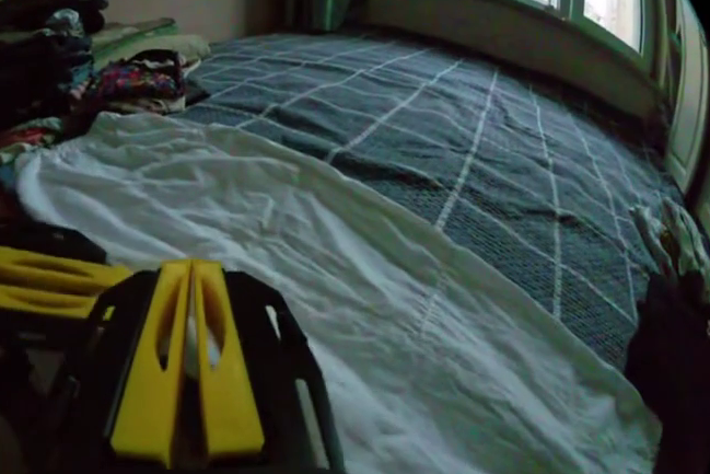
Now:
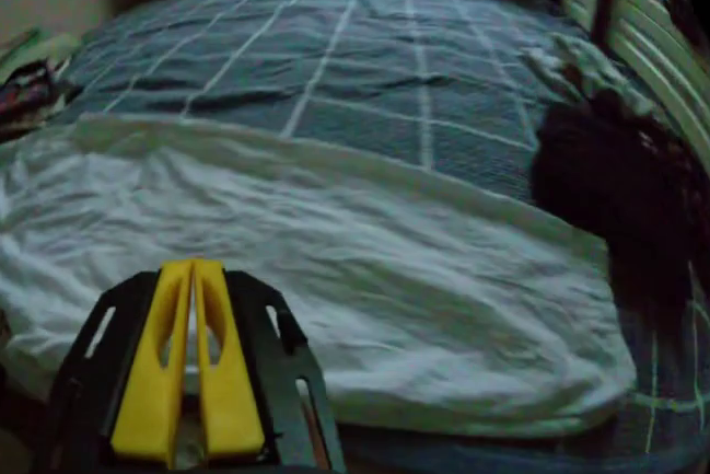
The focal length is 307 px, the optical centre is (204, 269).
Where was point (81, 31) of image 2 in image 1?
[211, 38]
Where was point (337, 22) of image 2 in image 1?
[477, 120]
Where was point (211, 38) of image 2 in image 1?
[353, 93]
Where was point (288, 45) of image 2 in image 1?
[433, 129]
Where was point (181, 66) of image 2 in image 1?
[321, 111]
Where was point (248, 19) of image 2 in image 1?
[391, 86]
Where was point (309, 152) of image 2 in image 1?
[461, 262]
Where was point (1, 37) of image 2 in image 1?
[132, 17]
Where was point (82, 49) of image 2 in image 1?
[209, 56]
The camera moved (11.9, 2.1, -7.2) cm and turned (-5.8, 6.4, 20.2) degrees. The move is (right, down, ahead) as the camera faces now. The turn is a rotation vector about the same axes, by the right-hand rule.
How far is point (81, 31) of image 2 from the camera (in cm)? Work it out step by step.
In image 1: (211, 38)
Lens distortion: too large to triangulate
Depth by eye ~ 150.6 cm
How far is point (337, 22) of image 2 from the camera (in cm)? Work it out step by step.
In image 1: (477, 120)
Lens distortion: too large to triangulate
Depth by eye ~ 73.1 cm
